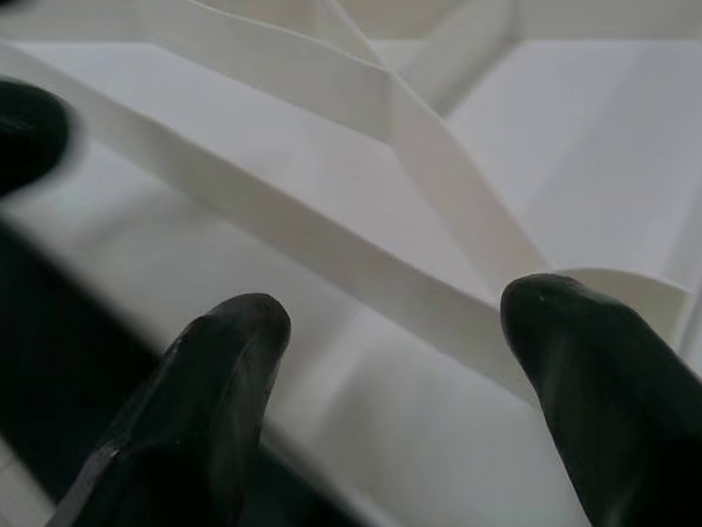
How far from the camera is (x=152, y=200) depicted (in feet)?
0.714

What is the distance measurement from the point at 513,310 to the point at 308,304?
3.92 inches

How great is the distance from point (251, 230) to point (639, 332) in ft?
0.518

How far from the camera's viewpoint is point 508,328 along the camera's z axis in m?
0.100

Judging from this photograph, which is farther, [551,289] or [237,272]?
[237,272]

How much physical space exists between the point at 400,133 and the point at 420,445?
0.449 ft

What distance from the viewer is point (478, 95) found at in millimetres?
249

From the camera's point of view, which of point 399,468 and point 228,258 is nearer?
point 399,468

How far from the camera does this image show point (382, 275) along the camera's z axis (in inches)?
6.46

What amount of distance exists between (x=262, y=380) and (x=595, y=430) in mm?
55

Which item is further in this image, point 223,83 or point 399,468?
point 223,83

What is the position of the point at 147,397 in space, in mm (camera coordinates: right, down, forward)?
(-27, 18, 65)

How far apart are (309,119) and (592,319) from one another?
8.05 inches

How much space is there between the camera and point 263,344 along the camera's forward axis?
8.6 cm

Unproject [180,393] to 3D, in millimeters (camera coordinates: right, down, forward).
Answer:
(-23, 17, 64)

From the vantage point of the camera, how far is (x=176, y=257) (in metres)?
0.197

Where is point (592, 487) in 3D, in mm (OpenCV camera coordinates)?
(36, 33, 70)

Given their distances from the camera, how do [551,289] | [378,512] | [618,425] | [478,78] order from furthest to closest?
[478,78]
[378,512]
[551,289]
[618,425]

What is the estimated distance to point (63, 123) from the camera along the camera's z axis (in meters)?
0.098

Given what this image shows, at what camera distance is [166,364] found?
0.070 m

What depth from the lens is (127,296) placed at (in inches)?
7.42

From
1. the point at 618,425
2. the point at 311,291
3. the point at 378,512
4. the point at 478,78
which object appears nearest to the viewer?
the point at 618,425
